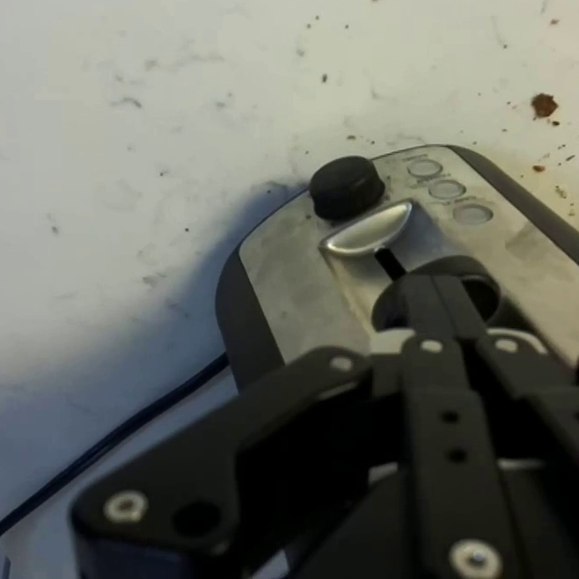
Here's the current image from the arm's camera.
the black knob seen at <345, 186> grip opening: 27 mm
